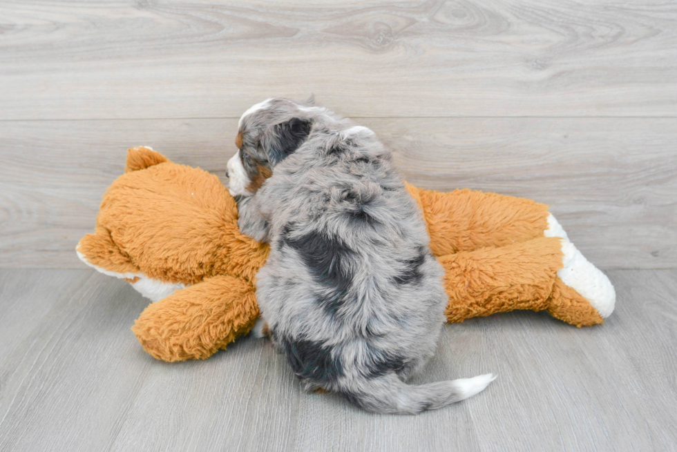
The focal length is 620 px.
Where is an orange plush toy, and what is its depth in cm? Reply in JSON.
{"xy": [222, 263], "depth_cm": 65.1}
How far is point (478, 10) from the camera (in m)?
0.670
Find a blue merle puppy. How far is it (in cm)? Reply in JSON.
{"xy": [341, 259], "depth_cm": 54.9}
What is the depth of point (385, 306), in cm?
54.6
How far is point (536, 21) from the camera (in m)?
0.674
